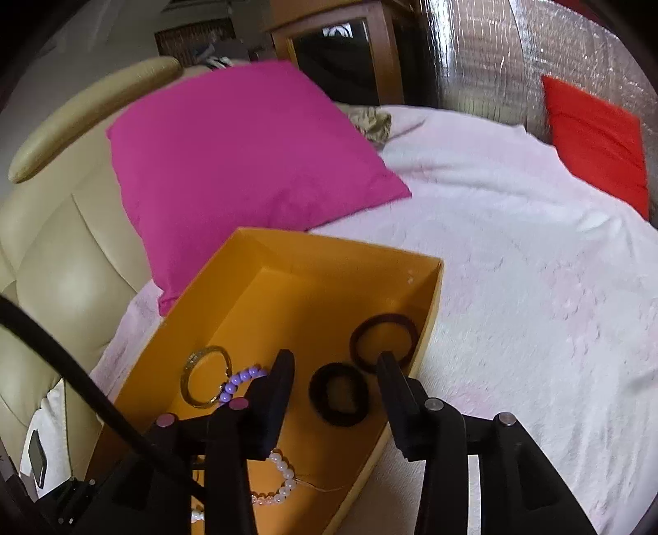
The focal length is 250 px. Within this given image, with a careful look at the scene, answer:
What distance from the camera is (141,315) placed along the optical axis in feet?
0.92

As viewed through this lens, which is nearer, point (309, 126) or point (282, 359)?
point (282, 359)

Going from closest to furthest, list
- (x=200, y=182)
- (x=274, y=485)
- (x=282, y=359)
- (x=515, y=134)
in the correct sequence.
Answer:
(x=282, y=359)
(x=274, y=485)
(x=200, y=182)
(x=515, y=134)

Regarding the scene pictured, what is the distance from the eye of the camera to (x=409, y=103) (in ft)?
2.02

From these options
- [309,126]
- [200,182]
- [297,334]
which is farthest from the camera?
[309,126]

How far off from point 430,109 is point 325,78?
1.361 ft

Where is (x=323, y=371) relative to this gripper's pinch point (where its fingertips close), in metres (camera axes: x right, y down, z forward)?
(-0.008, 0.025, 0.054)

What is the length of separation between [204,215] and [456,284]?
0.892 feet

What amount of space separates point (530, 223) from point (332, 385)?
333mm

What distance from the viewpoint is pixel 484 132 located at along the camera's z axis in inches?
14.07

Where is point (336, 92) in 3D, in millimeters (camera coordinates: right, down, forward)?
(11, -645, 646)

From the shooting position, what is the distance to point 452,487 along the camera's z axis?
4.1cm

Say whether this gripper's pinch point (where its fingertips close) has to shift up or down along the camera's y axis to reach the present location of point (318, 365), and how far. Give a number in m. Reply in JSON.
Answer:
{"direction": "down", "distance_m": 0.023}

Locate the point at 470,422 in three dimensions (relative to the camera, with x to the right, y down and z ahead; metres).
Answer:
(0.048, 0.046, 0.070)

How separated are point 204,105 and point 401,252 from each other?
32.7 centimetres

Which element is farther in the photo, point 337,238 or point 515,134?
point 515,134

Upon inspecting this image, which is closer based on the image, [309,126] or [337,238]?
[337,238]

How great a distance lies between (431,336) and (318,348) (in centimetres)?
9.2

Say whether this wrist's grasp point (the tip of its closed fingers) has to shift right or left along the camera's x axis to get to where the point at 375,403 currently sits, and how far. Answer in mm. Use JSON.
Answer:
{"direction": "right", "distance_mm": 28}

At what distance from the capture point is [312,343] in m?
0.21

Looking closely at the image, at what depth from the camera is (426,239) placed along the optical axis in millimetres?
276

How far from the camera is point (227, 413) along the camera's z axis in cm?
6.9

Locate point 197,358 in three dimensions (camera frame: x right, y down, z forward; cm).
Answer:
(-13.7, 7.0, 22.3)

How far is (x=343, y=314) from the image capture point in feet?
0.72

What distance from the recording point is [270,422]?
0.07m

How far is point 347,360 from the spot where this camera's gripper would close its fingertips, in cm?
6.4

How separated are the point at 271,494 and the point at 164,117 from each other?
0.44 meters
